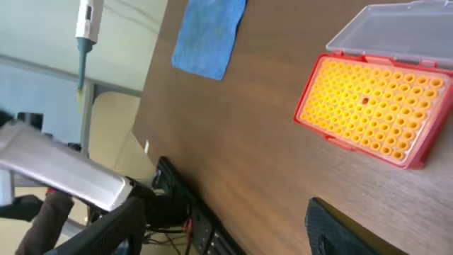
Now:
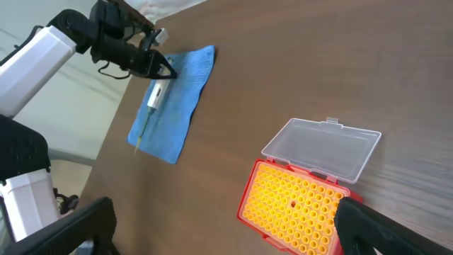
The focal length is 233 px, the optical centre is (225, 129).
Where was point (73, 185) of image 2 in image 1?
[126, 118]
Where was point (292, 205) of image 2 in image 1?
[365, 101]
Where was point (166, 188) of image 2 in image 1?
[213, 106]
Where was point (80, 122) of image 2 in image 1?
[125, 56]
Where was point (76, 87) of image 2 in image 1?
[117, 19]
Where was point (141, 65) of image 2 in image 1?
out of view
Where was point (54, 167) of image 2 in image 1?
[109, 98]
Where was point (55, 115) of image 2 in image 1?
[102, 50]
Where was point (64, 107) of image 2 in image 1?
[108, 41]
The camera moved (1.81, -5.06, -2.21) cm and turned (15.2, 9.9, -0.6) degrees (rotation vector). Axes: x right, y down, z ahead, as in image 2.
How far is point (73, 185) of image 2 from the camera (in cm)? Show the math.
Match in image 1: (126, 118)
Lens distortion: small
Corrected for the turn = (126, 118) rotated by (-15.2, -9.9, 0.6) degrees = (71, 181)
Shift in y = 181 − 185 = -4 px, too small to triangulate
Depth by eye ≈ 138.5 cm
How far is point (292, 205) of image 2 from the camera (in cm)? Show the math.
Match in image 1: (365, 101)
Lens distortion: small
Corrected for the turn = (365, 101) rotated by (-15.2, -9.9, 0.6) degrees = (315, 164)
Shift in y = 164 − 205 = -41 px
Pixels from centre = 164 − 129 = 35 px
Depth = (focal length × move down − pixels from centre × move ahead) / shift = (233 × (-5.06) − 35 × (-2.21)) / (-41) = (-1178.98 − (-77.35)) / (-41) = -1101.63 / (-41) = 26.9 cm
